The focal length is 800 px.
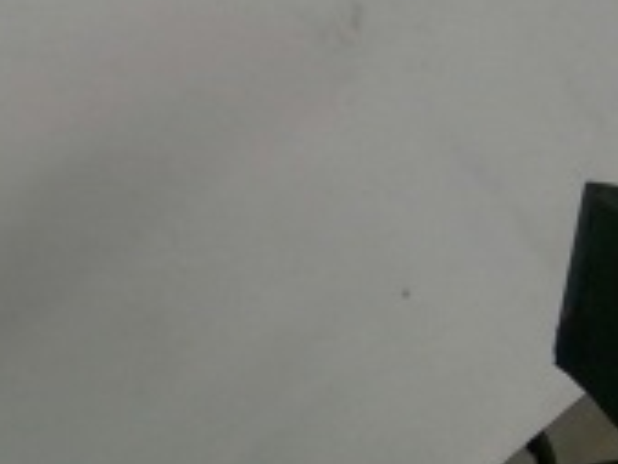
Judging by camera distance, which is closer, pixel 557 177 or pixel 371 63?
pixel 371 63

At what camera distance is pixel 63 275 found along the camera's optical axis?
0.589 ft

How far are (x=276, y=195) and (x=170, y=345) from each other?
4.4 cm

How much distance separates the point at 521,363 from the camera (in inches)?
8.90

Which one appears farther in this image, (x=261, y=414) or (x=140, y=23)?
(x=261, y=414)

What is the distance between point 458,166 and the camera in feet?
0.699

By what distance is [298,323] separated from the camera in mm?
202

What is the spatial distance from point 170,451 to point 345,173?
3.15 inches

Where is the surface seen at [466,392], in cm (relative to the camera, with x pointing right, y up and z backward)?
(3.9, -4.1, -22.1)

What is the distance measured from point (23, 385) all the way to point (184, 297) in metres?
0.043

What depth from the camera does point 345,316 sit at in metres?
0.206

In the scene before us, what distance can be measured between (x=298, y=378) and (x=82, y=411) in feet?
0.176

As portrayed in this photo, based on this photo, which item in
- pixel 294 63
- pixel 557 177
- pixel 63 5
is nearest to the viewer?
pixel 63 5

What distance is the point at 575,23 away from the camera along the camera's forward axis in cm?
22.1

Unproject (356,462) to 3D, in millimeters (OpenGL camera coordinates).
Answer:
(11, -58, -212)

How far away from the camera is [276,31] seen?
0.629ft

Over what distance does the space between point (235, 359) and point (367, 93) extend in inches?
2.89

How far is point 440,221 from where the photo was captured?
0.699 feet

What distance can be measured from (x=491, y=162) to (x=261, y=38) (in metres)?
0.069

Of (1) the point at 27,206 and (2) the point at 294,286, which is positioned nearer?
(1) the point at 27,206

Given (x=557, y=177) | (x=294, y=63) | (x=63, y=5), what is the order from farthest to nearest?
(x=557, y=177) > (x=294, y=63) > (x=63, y=5)

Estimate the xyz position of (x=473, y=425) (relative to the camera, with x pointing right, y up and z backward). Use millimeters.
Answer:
(41, -49, -223)

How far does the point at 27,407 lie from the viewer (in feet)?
0.591
